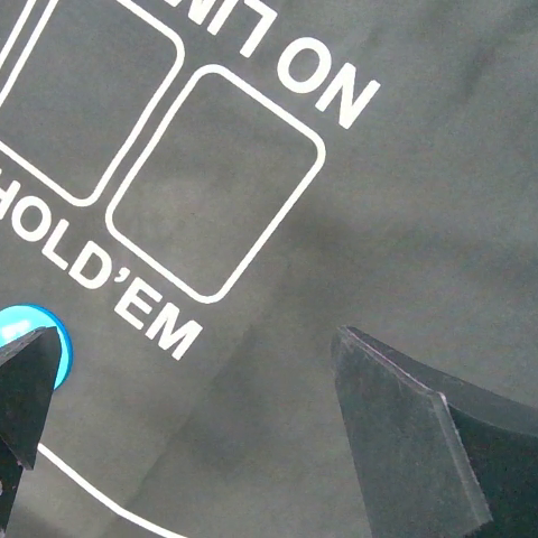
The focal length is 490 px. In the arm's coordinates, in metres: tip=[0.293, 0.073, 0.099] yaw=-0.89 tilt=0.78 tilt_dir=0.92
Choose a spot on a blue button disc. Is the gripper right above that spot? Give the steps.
Blue button disc: at (22, 318)
Spot straight below the gripper: (235, 292)
Error right in the image ≈ -0.112 m
Error up in the image ≈ -0.017 m
Image right, in the arm's axes = (cos(yaw), sin(yaw)) = (cos(-0.89), sin(-0.89)) = (0.629, -0.777)
Image up, in the arm's axes = (-sin(yaw), cos(yaw)) = (0.777, 0.629)
Move = error right × image right + error up × image up = -0.112 × (0.629, -0.777) + (-0.017) × (0.777, 0.629) = (-0.084, 0.076) m
Goal = tip + move = (0.293, 0.073) + (-0.084, 0.076) = (0.209, 0.149) m
Length of the move = √((-0.084)² + 0.076²) = 0.113 m
Lined up (within 0.02 m)? 0.113 ≥ 0.02, so no
